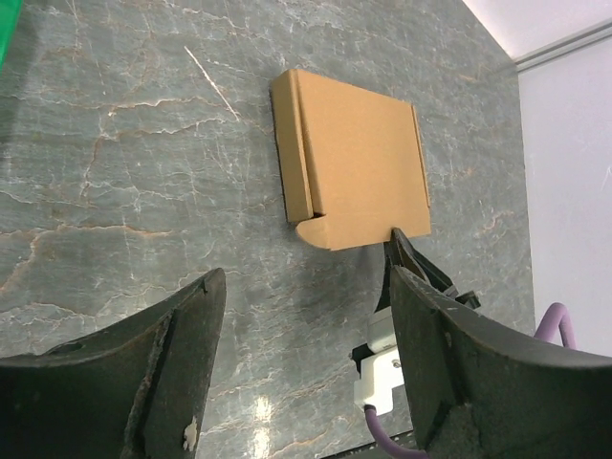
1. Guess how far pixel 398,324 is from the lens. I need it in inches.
5.4in.
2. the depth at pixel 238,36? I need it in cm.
33.1cm.
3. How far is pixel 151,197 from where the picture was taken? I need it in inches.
10.4in.
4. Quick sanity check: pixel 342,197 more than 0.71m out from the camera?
No.
